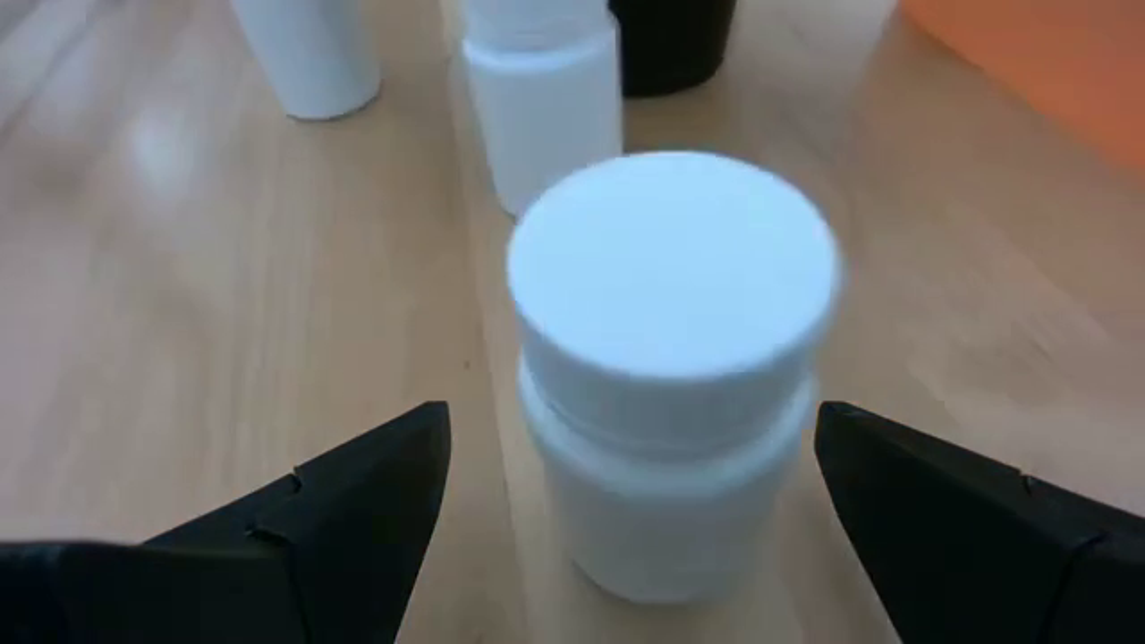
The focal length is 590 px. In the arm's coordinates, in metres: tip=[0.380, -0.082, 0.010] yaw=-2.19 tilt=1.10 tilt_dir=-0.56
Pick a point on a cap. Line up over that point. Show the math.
Cap: pixel (677, 265)
Going straight down, the gripper lands at: (632, 424)
Error right in the picture ≈ 0.006 m
Error up in the picture ≈ -0.014 m, ignoring height (the point only appears above the landing spot because of the viewpoint)
Picture right, in the arm's axes = (cos(yaw), sin(yaw)) = (cos(-2.19), sin(-2.19)) = (-0.580, -0.814)
Picture up, in the arm's axes = (-sin(yaw), cos(yaw)) = (0.814, -0.580)
Move = error right × picture right + error up × picture up = 0.006 × (-0.580, -0.814) + (-0.014) × (0.814, -0.580) = (-0.015, 0.003) m
Target = tip + move = (0.380, -0.082) + (-0.015, 0.003) = (0.365, -0.079) m
Length of the move = √((-0.015)² + 0.003²) = 0.015 m
Lined up before the move (within 0.02 m)? 0.015 < 0.02, so yes
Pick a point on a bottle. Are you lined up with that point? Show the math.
Bottle: pixel (539, 45)
Going straight down, the gripper lands at: (632, 424)
Error right in the picture ≈ -0.015 m
Error up in the picture ≈ 0.079 m
Picture right, in the arm's axes = (cos(yaw), sin(yaw)) = (cos(-2.19), sin(-2.19)) = (-0.580, -0.814)
Picture up, in the arm's axes = (-sin(yaw), cos(yaw)) = (0.814, -0.580)
Move = error right × picture right + error up × picture up = -0.015 × (-0.580, -0.814) + 0.079 × (0.814, -0.580) = (0.073, -0.034) m
Target = tip + move = (0.380, -0.082) + (0.073, -0.034) = (0.453, -0.116) m
Length of the move = √(0.073² + (-0.034)²) = 0.081 m
Lined up (within 0.02 m)? 0.081 ≥ 0.02, so no
